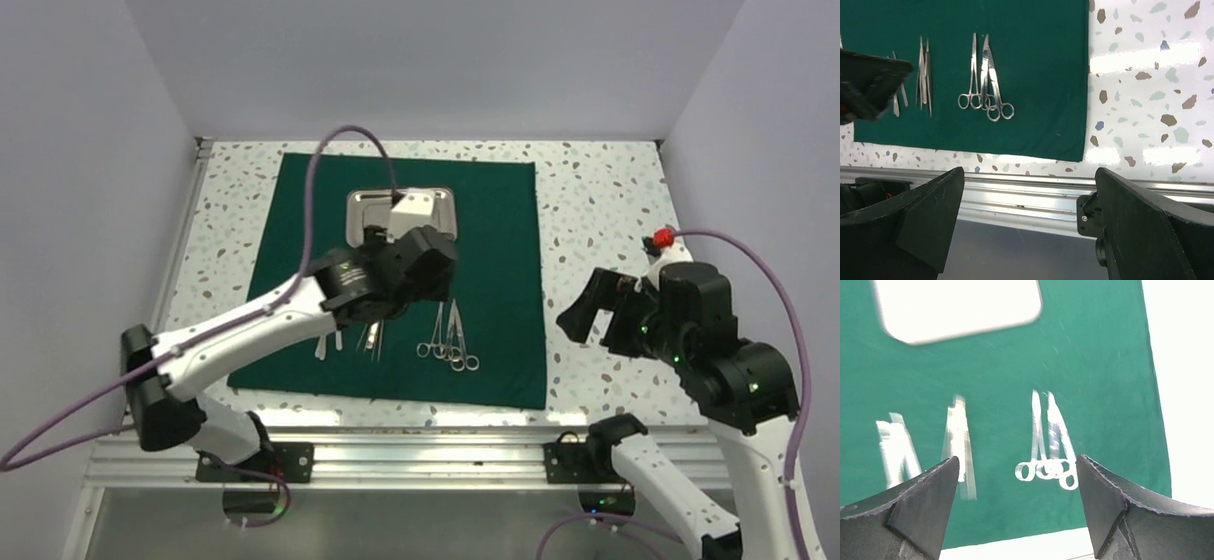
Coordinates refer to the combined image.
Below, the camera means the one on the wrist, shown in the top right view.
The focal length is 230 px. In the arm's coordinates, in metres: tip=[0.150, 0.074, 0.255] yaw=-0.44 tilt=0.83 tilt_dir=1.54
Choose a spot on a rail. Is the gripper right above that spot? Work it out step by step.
Rail: at (1016, 193)
Going straight down, the gripper lands at: (1091, 136)
Gap right in the picture ~ -0.139 m
Gap up in the picture ~ -0.116 m
Picture right, in the arm's axes = (cos(yaw), sin(yaw)) = (cos(-0.44), sin(-0.44)) = (0.905, -0.426)
Picture up, in the arm's axes = (-sin(yaw), cos(yaw)) = (0.426, 0.905)
Move = gap right * picture right + gap up * picture up = -0.139 * (0.905, -0.426) + (-0.116) * (0.426, 0.905) = (-0.175, -0.046) m
Goal = tip + move = (0.150, 0.074) + (-0.175, -0.046) = (-0.025, 0.028) m
Length of the move = sqrt((-0.175)**2 + (-0.046)**2) = 0.181 m
Lined up (within 0.02 m)? 0.181 >= 0.02, so no
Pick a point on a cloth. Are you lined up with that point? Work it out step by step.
Cloth: at (1038, 58)
Going straight down, the gripper lands at: (1091, 136)
Gap right in the picture ~ -0.087 m
Gap up in the picture ~ 0.127 m
Picture right, in the arm's axes = (cos(yaw), sin(yaw)) = (cos(-0.44), sin(-0.44)) = (0.905, -0.426)
Picture up, in the arm's axes = (-sin(yaw), cos(yaw)) = (0.426, 0.905)
Move = gap right * picture right + gap up * picture up = -0.087 * (0.905, -0.426) + 0.127 * (0.426, 0.905) = (-0.025, 0.152) m
Goal = tip + move = (0.150, 0.074) + (-0.025, 0.152) = (0.125, 0.226) m
Length of the move = sqrt((-0.025)**2 + 0.152**2) = 0.154 m
Lined up (within 0.02 m)? 0.154 >= 0.02, so no
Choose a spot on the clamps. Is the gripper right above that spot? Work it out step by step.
Clamps: at (985, 81)
Going straight down, the gripper lands at: (1091, 136)
Gap right in the picture ~ -0.192 m
Gap up in the picture ~ 0.094 m
Picture right, in the arm's axes = (cos(yaw), sin(yaw)) = (cos(-0.44), sin(-0.44)) = (0.905, -0.426)
Picture up, in the arm's axes = (-sin(yaw), cos(yaw)) = (0.426, 0.905)
Move = gap right * picture right + gap up * picture up = -0.192 * (0.905, -0.426) + 0.094 * (0.426, 0.905) = (-0.134, 0.167) m
Goal = tip + move = (0.150, 0.074) + (-0.134, 0.167) = (0.016, 0.241) m
Length of the move = sqrt((-0.134)**2 + 0.167**2) = 0.214 m
Lined up (within 0.02 m)? 0.214 >= 0.02, so no
